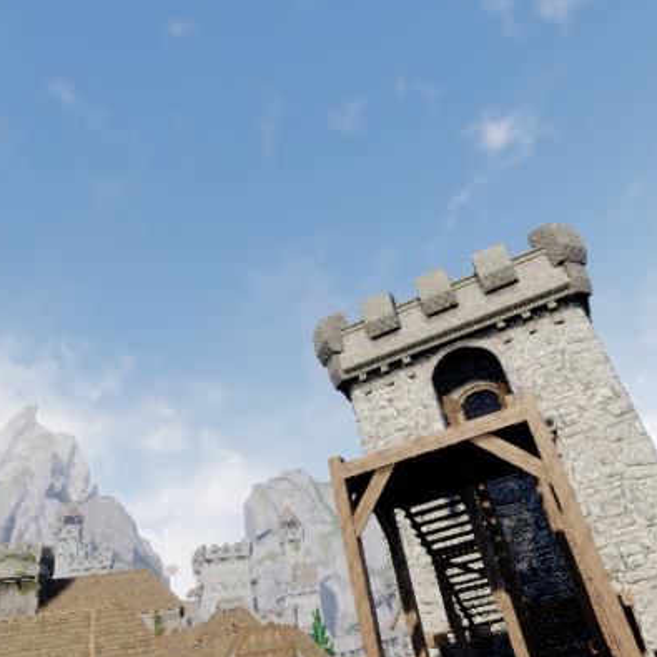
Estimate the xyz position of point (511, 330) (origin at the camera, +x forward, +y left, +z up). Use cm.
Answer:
(2134, -733, -17)

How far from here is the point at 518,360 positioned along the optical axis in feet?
67.6

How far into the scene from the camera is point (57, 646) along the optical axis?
824 inches

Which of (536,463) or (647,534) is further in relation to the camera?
(647,534)

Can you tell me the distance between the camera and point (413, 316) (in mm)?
22952

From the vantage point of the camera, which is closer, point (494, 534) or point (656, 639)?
point (494, 534)

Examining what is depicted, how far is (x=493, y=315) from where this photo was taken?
21.5 m

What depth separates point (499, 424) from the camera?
9552mm

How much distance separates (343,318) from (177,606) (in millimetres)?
50639

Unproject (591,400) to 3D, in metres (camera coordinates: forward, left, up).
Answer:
(18.78, -9.38, -2.63)

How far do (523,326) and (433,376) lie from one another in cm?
401

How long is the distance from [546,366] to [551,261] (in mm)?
4332

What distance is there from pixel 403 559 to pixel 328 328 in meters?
13.3

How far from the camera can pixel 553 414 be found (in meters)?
19.1

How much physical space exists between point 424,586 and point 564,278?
41.7 ft

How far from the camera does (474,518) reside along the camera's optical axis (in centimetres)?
1171

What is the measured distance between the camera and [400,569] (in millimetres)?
11807

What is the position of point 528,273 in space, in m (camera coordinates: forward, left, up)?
(21.69, -8.03, 2.08)

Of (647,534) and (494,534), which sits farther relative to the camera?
(647,534)

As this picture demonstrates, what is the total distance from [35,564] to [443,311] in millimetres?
57163

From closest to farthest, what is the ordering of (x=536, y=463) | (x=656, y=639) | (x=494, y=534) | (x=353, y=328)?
(x=536, y=463) < (x=494, y=534) < (x=656, y=639) < (x=353, y=328)

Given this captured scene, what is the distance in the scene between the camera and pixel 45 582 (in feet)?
191

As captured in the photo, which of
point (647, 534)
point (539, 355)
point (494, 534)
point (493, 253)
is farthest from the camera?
point (493, 253)
